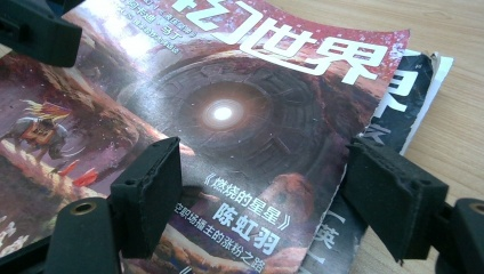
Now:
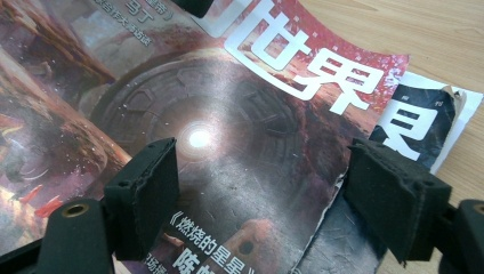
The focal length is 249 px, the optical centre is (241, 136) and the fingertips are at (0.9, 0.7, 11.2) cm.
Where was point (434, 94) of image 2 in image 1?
[414, 59]
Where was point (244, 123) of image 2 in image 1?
[264, 98]
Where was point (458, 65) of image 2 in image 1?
[429, 42]
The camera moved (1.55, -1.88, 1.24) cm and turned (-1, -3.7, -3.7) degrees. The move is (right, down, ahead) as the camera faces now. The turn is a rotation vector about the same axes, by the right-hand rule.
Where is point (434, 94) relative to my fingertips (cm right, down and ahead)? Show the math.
Same point in image 1: (414, 59)
Lens distortion: small
Without the rotation = (414, 59) rotated by (1, 3.7, 3.7) degrees = (445, 63)
Disparity in y = 63 - 94 = -31 px
Pixels from centre = 63 - 136 = -73 px
Depth = (focal length * move down - pixels from centre * move ahead) / disparity = (249 * (-1.88) - (-73) * 1.24) / (-31) = (-468.12 - (-90.52)) / (-31) = -377.6 / (-31) = 12.2 cm
Right of the camera = (x - centre x) * depth / focal length = (434 - 241) * 12.2 / 249 = 9.5 cm
Down from the camera = (y - centre y) * depth / focal length = (94 - 136) * 12.2 / 249 = -2.1 cm
From the fingertips = (right, down, depth) - fingertips = (9.5, -2.1, 12.2) - (0.9, 0.7, 11.2) = (8.6, -2.8, 1.0) cm
Is that point where the fingertips would close? no
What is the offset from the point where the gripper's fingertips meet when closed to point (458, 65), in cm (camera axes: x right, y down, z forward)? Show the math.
Same point in image 1: (429, 42)
Lens distortion: small
Without the rotation = (429, 42) rotated by (1, 3.7, 3.7) degrees = (463, 45)
Disparity in y = 45 - 65 = -20 px
Pixels from centre = 45 - 136 = -91 px
Depth = (focal length * move down - pixels from centre * move ahead) / disparity = (249 * (-1.88) - (-91) * 1.24) / (-20) = (-468.12 - (-112.84)) / (-20) = -355.28 / (-20) = 17.8 cm
Right of the camera ≈ 15.7 cm
Down from the camera ≈ -5.1 cm
From the fingertips = (right, down, depth) - fingertips = (15.7, -5.1, 17.8) - (0.9, 0.7, 11.2) = (14.8, -5.8, 6.6) cm
Is that point where the fingertips would close? no
